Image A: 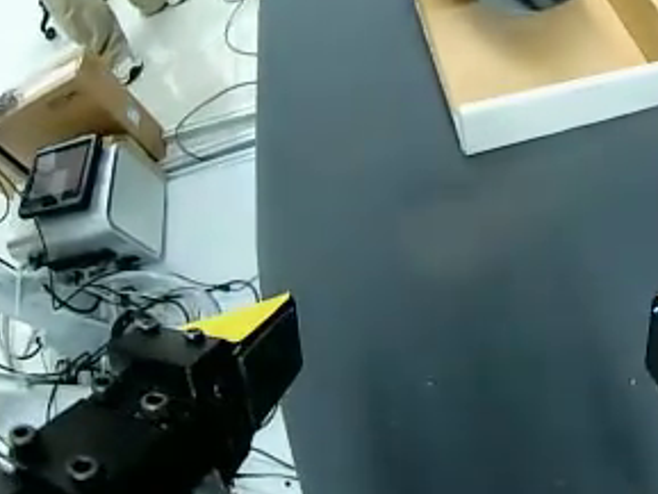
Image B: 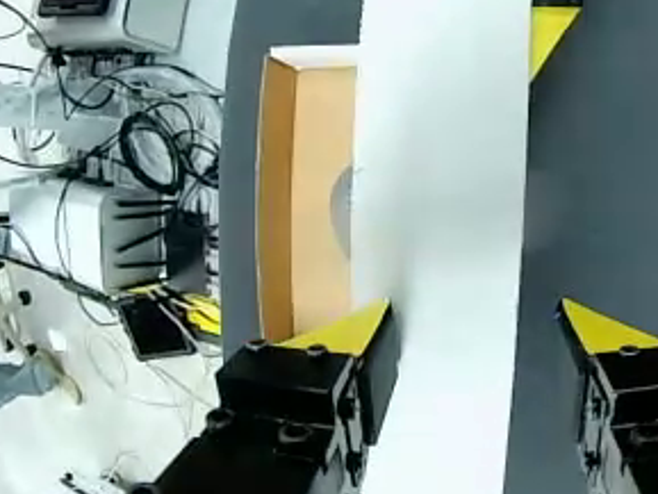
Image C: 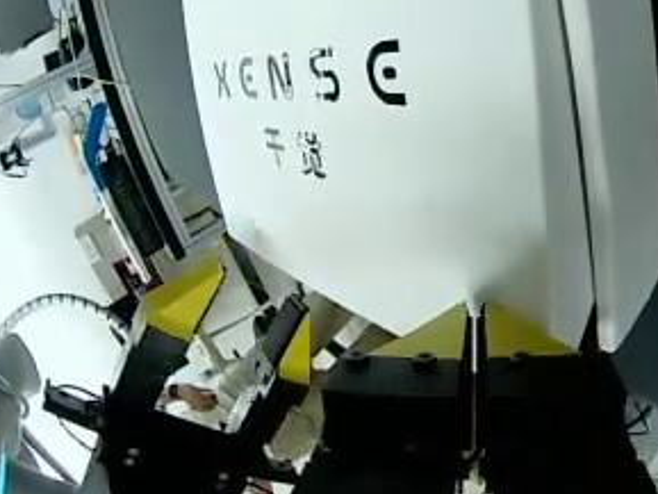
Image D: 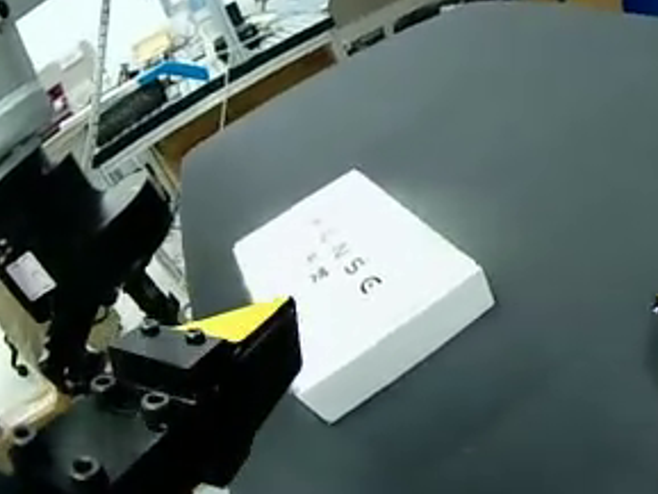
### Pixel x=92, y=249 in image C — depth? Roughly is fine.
Relative to the camera, pixel x=92, y=249 in image C sits at a depth of 3175 millimeters.

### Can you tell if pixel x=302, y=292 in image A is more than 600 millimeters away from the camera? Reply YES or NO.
NO

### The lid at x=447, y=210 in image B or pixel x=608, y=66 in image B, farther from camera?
Comparing the lid at x=447, y=210 in image B with pixel x=608, y=66 in image B, the object at greater depth is pixel x=608, y=66 in image B.

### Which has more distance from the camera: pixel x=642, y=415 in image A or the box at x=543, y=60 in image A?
Checking the box at x=543, y=60 in image A against pixel x=642, y=415 in image A, the farther from the camera turns out to be the box at x=543, y=60 in image A.

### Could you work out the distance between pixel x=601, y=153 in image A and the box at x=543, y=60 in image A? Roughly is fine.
Pixel x=601, y=153 in image A and the box at x=543, y=60 in image A are 77 millimeters apart.

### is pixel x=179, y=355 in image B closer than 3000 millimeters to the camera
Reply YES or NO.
YES

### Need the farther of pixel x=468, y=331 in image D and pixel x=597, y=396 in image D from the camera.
As for pixel x=468, y=331 in image D and pixel x=597, y=396 in image D, the farther away is pixel x=468, y=331 in image D.

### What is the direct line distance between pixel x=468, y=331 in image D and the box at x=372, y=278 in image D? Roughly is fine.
The box at x=372, y=278 in image D lies at a distance from pixel x=468, y=331 in image D of about 70 millimeters.

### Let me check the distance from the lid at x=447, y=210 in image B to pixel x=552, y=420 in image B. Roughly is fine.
The direct distance between the lid at x=447, y=210 in image B and pixel x=552, y=420 in image B works out to 242 millimeters.

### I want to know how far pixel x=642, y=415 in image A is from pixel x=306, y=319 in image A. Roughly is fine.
Pixel x=642, y=415 in image A and pixel x=306, y=319 in image A sit about 176 millimeters from each other.

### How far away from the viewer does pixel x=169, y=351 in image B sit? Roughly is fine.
The z-distance from the camera to pixel x=169, y=351 in image B is 1303 millimeters.

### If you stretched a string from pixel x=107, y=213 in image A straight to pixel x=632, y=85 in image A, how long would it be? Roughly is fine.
Measured in 3D, the distance from pixel x=107, y=213 in image A to pixel x=632, y=85 in image A is 1028 millimeters.

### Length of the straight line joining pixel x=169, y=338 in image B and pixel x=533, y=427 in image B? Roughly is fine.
Measured point to point, pixel x=169, y=338 in image B and pixel x=533, y=427 in image B are 1170 millimeters apart.

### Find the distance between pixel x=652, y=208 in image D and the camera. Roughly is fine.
Along the camera's viewing axis, pixel x=652, y=208 in image D is 285 millimeters out.

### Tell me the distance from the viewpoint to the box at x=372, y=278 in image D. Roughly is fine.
The distance from the camera to the box at x=372, y=278 in image D is 316 millimeters.

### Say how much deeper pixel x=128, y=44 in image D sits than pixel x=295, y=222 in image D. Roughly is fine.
The depth of pixel x=128, y=44 in image D exceeds that of pixel x=295, y=222 in image D by 2690 millimeters.

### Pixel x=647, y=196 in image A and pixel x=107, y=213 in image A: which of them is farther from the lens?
Looking at pixel x=647, y=196 in image A and pixel x=107, y=213 in image A, the one further back is pixel x=107, y=213 in image A.

